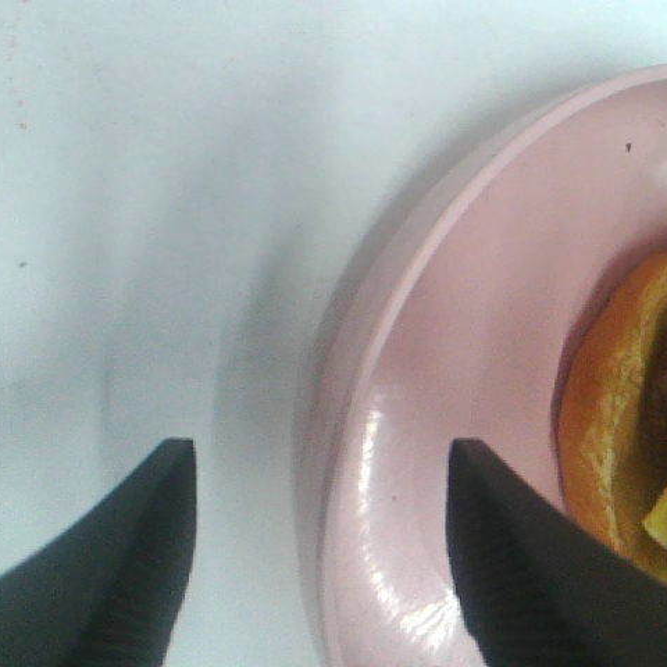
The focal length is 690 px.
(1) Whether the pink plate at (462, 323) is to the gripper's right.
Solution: yes
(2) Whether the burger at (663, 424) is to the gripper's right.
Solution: yes
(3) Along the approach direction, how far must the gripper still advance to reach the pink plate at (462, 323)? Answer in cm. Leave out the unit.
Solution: 6.9
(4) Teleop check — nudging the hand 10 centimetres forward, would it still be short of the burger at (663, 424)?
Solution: no
